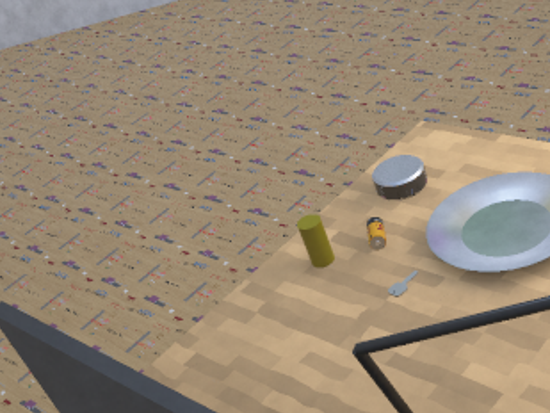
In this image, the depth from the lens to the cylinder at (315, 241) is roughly 1.3 meters.
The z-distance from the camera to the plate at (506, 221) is 1.3 meters.
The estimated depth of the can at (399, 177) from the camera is 1.4 meters.
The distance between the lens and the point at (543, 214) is 1.2 meters.
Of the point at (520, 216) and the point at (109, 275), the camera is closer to the point at (520, 216).
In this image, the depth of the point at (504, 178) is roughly 1.3 meters.
